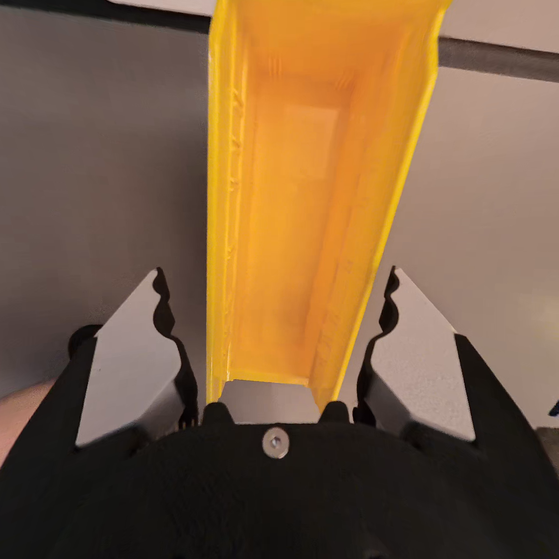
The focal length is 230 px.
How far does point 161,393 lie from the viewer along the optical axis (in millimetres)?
64

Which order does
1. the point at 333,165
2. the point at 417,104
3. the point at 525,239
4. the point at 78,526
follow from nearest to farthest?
the point at 78,526
the point at 417,104
the point at 333,165
the point at 525,239

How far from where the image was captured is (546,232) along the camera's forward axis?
12.77 inches

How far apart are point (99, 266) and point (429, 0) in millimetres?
408

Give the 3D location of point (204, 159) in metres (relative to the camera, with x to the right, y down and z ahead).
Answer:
(-0.091, -0.144, 0.282)

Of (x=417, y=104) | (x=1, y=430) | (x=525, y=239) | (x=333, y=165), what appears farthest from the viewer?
(x=525, y=239)

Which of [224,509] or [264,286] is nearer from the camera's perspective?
[224,509]

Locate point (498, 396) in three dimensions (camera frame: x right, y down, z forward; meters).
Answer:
(0.059, 0.031, 0.063)

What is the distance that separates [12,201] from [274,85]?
0.354 meters

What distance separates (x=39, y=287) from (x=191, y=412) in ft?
0.984

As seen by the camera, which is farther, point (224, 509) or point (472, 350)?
point (472, 350)

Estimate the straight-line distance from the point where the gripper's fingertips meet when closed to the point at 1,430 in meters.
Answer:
0.342

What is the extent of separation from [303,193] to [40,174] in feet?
1.049

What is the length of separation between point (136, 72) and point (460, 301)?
0.515 m

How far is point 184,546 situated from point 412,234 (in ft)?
1.186

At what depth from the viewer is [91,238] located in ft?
1.033

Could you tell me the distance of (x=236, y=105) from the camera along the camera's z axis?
151 millimetres

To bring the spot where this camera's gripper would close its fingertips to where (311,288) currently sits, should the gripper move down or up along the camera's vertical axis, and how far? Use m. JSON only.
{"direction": "down", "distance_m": 0.024}

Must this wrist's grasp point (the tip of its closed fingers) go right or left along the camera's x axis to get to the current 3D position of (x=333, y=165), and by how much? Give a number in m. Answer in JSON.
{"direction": "right", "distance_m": 0.051}

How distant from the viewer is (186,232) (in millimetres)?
315

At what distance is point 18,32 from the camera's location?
0.767 feet

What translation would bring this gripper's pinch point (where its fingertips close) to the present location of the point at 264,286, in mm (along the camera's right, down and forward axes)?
(-15, 21, 110)

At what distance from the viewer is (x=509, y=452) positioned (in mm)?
52

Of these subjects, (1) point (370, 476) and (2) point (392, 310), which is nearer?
(1) point (370, 476)

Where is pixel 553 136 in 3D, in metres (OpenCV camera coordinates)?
(0.325, -0.170, 0.279)

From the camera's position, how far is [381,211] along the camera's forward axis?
0.478 feet

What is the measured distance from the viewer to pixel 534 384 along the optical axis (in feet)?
1.438
